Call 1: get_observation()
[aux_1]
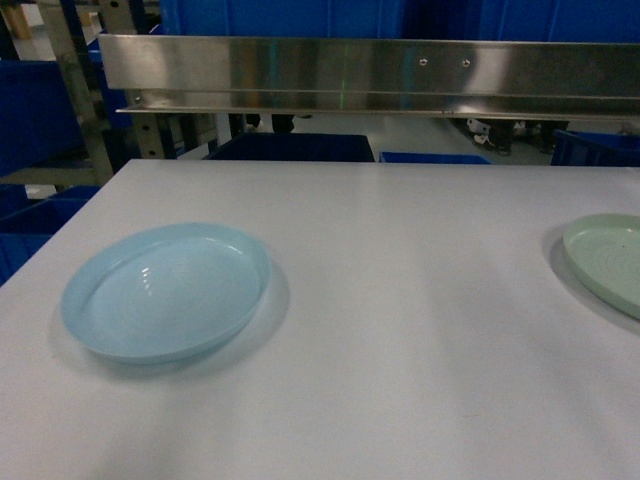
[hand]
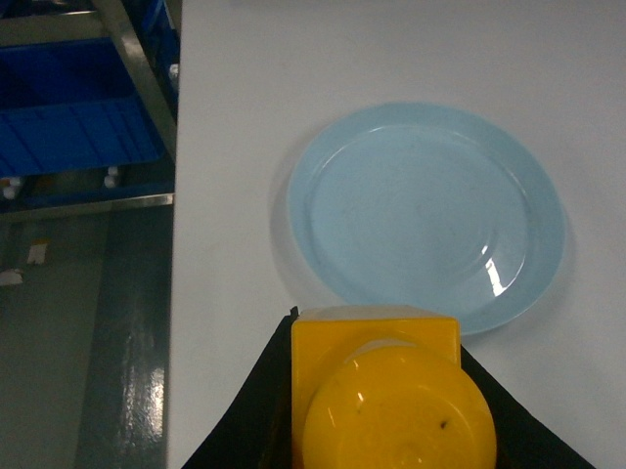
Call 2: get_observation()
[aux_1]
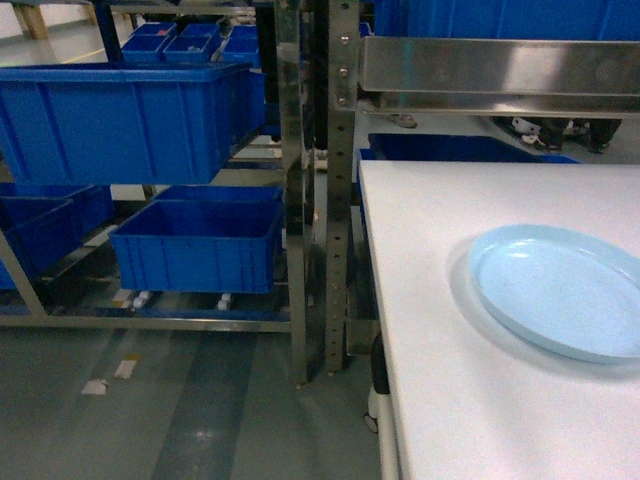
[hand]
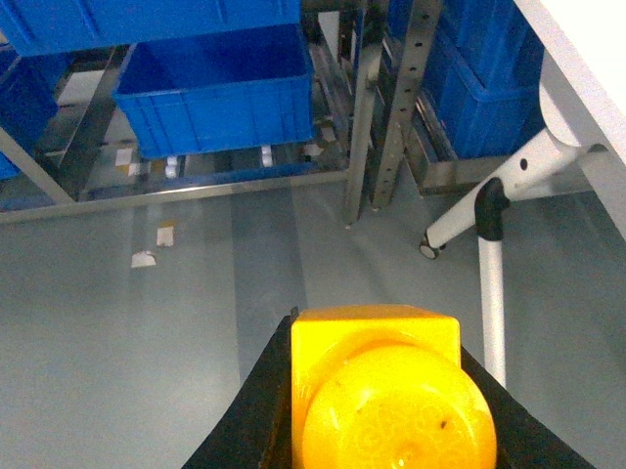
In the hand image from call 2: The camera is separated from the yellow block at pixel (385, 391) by 6.1 cm.
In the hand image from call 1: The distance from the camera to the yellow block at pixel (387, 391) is 6.0 cm.
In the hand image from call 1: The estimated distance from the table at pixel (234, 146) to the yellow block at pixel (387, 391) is 28.0 cm.
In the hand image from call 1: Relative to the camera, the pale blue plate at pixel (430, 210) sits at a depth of 27.9 cm.
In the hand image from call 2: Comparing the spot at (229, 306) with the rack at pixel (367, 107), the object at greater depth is the spot at (229, 306).
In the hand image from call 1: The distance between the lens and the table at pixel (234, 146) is 31.1 cm.
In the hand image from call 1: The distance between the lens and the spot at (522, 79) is 35.2 cm.
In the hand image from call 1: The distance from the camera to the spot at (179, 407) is 21.8 cm.
